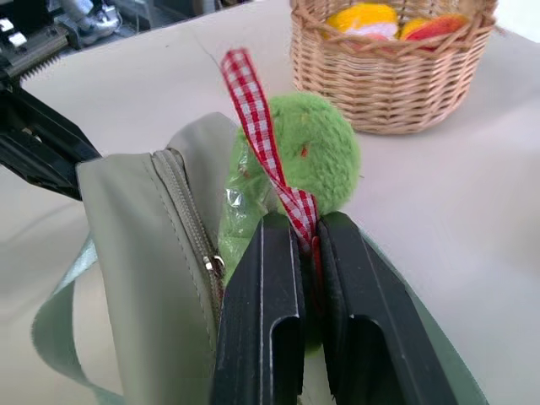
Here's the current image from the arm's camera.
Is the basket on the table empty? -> No, the basket contains several colourful items.
Depth-wise, which is further back, the point at (420, 65) or the green plush keychain located at (309, 147)? -> The point at (420, 65)
Work out how far the point at (311, 29) is from the red-and-white checked ribbon located at (257, 110). Report lengths in mm. Roughly is fine. -> 285 millimeters
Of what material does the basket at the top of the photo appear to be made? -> Woven wicker
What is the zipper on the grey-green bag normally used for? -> It is normally used for opening and closing the bag.
Let me check the distance from the green plush keychain located at (309, 147) to the point at (372, 31). Report lengths in mm. Roughly is fine. -> 367 millimeters
